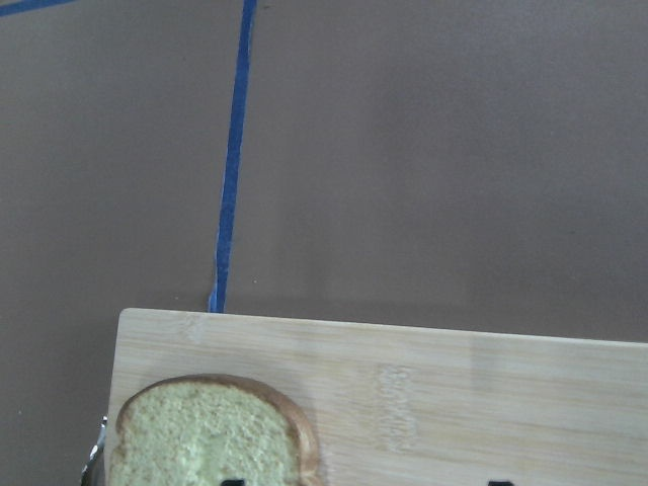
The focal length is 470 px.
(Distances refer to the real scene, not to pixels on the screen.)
Question: Say how far the point at x=441, y=296 is from the point at x=44, y=35. No need to be exact.
Answer: approximately 36 centimeters

Question: Depth check: is the point at x=96, y=348 in front of the point at x=441, y=296 from the camera's point of view? Answer yes or no.
Answer: no

Question: Depth to the point at x=44, y=35, please. No need to be exact.
Answer: approximately 36 centimeters

